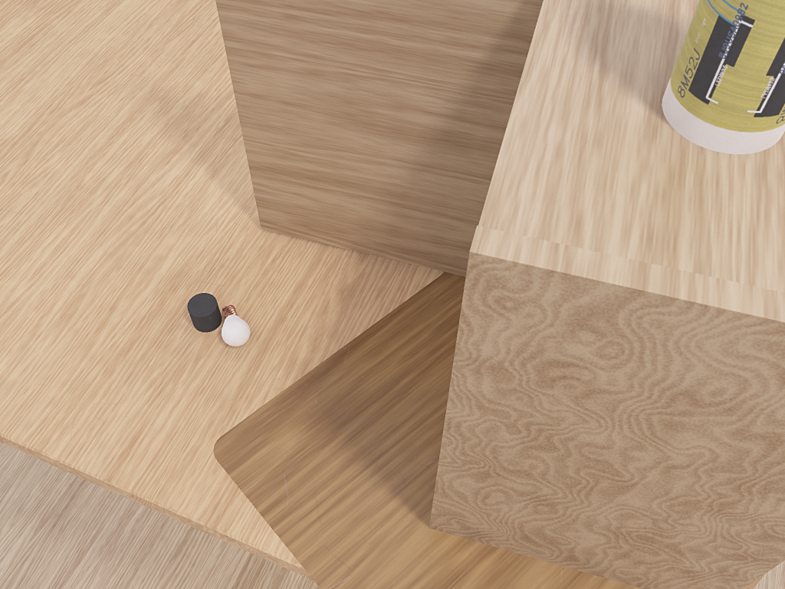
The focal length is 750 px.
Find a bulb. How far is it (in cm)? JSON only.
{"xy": [234, 327], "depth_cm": 75.0}
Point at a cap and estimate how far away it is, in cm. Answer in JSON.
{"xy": [205, 312], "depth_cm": 76.0}
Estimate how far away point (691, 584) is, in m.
0.594
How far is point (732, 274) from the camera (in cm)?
34.4
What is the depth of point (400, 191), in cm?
74.2
